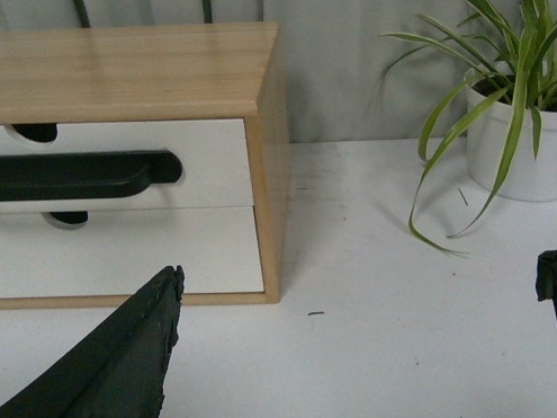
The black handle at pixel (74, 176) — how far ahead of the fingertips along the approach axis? 207 millimeters
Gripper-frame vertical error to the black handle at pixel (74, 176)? 102 millimeters down
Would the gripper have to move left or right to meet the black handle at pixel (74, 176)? Left
